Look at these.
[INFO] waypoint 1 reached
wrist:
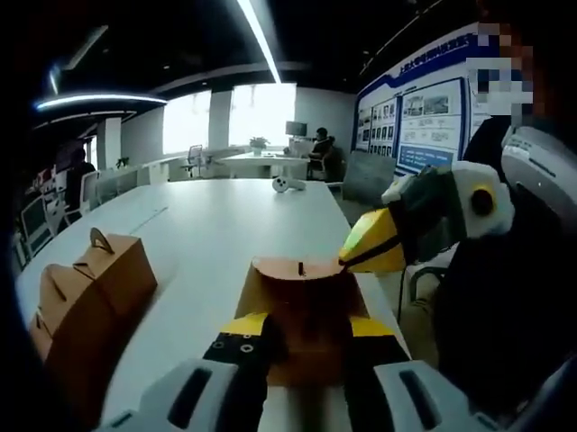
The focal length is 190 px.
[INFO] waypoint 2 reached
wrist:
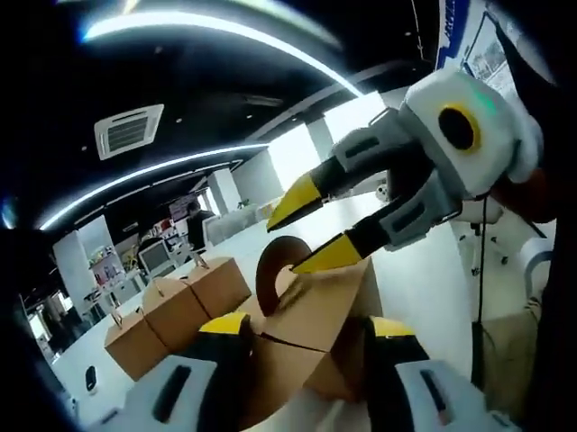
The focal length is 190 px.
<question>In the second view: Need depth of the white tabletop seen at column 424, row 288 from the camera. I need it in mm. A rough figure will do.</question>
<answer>193 mm or so.</answer>
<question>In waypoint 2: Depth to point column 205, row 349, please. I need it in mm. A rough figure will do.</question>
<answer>That's 67 mm.</answer>
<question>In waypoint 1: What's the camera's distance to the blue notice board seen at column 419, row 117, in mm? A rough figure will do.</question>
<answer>Estimated at 1441 mm.</answer>
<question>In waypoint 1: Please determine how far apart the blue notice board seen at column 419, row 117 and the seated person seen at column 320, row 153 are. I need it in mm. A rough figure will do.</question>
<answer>My estimate is 2268 mm.</answer>
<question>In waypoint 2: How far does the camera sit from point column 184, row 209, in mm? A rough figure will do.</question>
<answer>Estimated at 2600 mm.</answer>
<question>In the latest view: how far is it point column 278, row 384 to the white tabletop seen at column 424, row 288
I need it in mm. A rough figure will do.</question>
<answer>Roughly 204 mm.</answer>
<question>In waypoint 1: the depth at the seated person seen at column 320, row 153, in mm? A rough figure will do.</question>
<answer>Depth: 3505 mm.</answer>
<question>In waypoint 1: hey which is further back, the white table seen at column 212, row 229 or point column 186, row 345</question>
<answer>the white table seen at column 212, row 229</answer>
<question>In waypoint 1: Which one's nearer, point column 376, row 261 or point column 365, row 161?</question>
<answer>Point column 376, row 261 is in front.</answer>
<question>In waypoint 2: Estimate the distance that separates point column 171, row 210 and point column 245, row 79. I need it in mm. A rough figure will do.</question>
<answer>Approximately 2469 mm.</answer>
